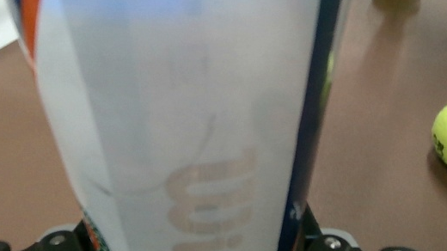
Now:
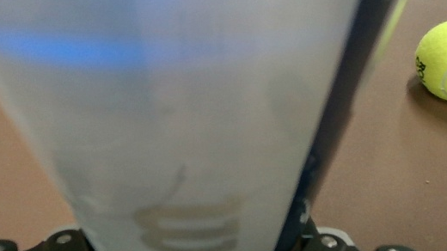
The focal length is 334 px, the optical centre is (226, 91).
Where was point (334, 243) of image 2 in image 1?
on the gripper
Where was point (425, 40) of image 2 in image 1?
[441, 119]
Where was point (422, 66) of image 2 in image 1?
[440, 145]
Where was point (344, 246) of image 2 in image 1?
on the gripper
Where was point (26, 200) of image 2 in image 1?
out of view
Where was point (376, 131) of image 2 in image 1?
[399, 216]
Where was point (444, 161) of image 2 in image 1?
out of view
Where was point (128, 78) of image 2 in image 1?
out of view
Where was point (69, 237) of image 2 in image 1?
on the gripper
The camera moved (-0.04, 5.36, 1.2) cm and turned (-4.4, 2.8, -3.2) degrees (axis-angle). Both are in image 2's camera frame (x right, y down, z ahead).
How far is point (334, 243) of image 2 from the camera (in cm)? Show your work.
Same point in image 1: it moves with the camera, so can't triangulate
Depth ~ 10.9 cm
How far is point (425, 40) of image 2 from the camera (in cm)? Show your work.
Same point in image 1: (441, 119)
Lens distortion: small
Without the rotation = (441, 119) rotated by (4.4, -2.8, 3.2) degrees = (417, 104)
Shift in y = 104 - 40 = 64 px
Pixels from centre = 104 - 91 = 13 px
Depth = (focal length * move down - pixels from centre * move ahead) / shift = (334 * 5.36 - 13 * 1.2) / 64 = (1790.24 - 15.6) / 64 = 1774.64 / 64 = 27.7 cm
